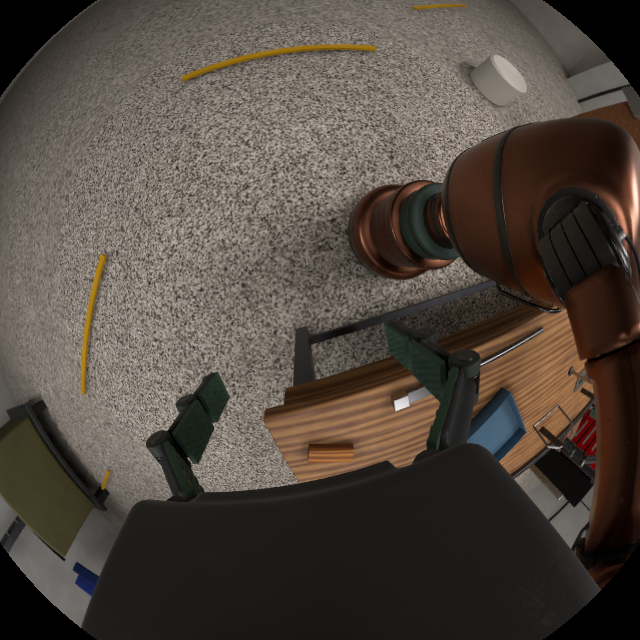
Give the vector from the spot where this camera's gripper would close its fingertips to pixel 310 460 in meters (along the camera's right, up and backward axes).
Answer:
(-0.013, -0.337, -0.377)

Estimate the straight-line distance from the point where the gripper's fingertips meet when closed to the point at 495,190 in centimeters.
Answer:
41.2

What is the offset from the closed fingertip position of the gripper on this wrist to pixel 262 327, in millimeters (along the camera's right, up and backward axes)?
(-321, -10, -1167)

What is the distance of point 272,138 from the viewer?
1.060m

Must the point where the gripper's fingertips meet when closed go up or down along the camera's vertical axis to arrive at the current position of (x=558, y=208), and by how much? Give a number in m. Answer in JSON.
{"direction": "up", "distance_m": 0.171}

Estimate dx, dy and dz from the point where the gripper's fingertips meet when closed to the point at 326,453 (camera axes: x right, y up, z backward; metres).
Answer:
(0.029, -0.312, -0.374)

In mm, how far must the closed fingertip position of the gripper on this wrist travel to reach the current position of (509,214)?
393

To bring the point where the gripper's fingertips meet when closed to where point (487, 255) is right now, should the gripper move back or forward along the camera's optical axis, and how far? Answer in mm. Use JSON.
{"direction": "forward", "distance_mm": 207}

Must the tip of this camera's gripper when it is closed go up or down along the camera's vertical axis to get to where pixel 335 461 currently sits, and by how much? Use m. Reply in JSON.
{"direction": "down", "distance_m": 0.346}

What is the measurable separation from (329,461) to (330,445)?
1.88 inches

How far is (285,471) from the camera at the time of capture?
1646 millimetres

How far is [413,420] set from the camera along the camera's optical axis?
22.69 inches

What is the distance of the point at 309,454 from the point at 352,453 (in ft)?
0.373

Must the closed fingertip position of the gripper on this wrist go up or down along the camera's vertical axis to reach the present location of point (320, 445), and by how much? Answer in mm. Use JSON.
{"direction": "down", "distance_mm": 296}

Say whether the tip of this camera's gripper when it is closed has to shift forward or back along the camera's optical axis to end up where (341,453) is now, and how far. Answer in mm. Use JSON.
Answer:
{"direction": "forward", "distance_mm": 379}

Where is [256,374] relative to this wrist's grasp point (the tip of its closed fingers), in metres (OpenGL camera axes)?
(-0.384, -0.307, -1.238)

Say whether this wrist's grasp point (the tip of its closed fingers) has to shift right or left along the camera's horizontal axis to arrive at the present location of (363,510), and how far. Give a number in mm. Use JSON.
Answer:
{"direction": "right", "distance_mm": 20}

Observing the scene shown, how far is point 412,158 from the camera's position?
114.6 centimetres

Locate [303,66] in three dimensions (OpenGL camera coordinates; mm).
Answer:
(-111, 1699, -909)

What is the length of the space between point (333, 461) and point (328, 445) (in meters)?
0.051
